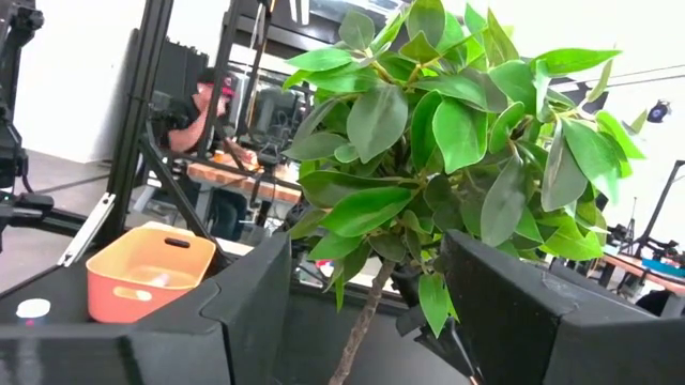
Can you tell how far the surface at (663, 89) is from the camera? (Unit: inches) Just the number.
143.7
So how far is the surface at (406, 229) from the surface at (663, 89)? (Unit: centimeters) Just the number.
494.8
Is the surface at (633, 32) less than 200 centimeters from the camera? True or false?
false
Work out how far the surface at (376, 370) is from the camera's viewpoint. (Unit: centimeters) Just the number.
63.8
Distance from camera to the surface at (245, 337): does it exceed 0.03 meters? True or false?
true
